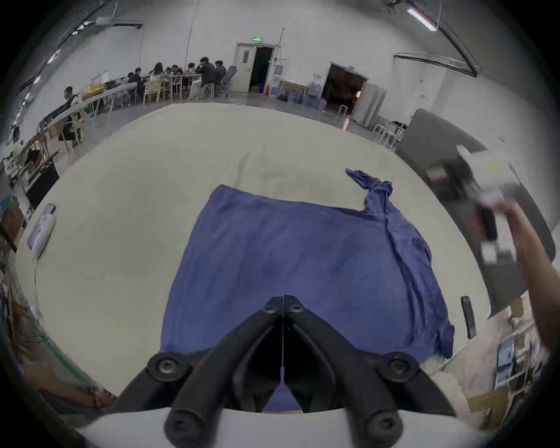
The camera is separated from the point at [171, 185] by 32 cm.
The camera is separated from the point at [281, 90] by 465 cm.
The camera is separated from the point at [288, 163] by 48 cm.
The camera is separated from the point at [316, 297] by 23 cm.
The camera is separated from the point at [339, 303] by 23 cm.
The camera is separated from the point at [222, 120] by 67 cm.
